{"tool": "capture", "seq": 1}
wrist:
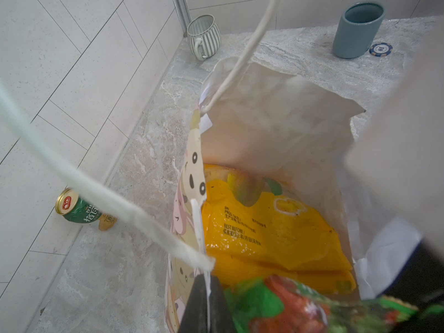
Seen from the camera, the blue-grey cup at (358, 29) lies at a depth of 441 mm.
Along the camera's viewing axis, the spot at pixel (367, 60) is 479 mm out.
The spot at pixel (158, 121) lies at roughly 534 mm from the camera.
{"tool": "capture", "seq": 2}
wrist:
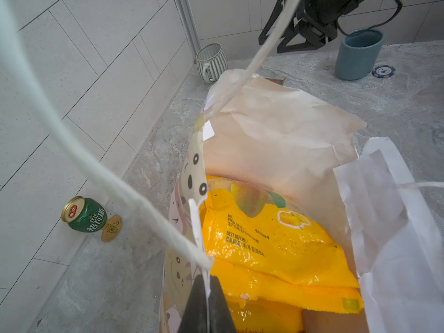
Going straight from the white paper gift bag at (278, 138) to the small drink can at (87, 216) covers 370 mm.
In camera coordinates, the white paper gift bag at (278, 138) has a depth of 209 mm.
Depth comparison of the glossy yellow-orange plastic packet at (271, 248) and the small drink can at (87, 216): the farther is the small drink can.
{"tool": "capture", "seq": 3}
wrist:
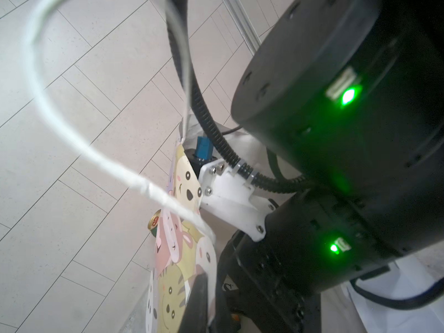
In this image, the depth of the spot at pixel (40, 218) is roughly 363 mm.
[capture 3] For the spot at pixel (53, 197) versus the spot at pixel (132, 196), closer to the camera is the spot at pixel (53, 197).
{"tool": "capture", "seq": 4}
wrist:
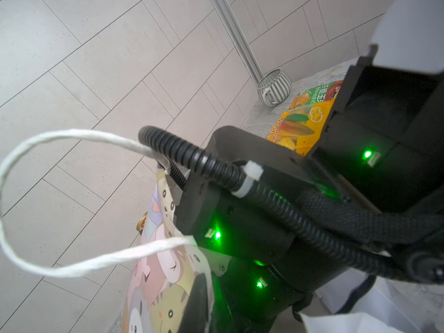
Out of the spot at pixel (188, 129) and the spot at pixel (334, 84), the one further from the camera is the spot at pixel (188, 129).
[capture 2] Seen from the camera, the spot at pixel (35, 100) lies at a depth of 333 mm.
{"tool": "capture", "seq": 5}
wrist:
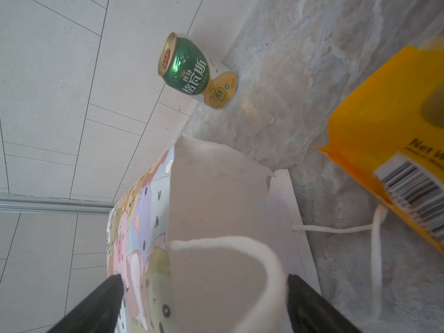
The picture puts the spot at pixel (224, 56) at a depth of 371 mm.
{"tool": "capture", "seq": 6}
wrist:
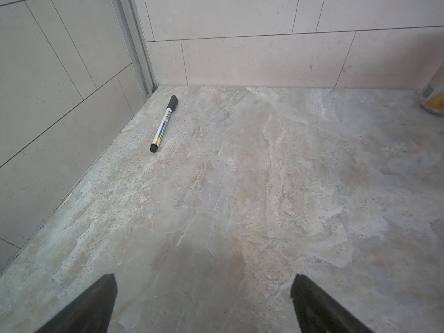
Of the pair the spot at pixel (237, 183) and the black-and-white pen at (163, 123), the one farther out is the black-and-white pen at (163, 123).
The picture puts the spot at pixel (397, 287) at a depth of 154 mm.
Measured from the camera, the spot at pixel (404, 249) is 174 mm away.
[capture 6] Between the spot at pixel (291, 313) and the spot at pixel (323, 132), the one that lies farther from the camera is the spot at pixel (323, 132).
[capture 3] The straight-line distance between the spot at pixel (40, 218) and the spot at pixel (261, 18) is 854 mm.
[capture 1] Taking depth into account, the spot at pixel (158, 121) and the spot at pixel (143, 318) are 444 mm apart.
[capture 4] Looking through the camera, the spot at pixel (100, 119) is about 444 mm away.
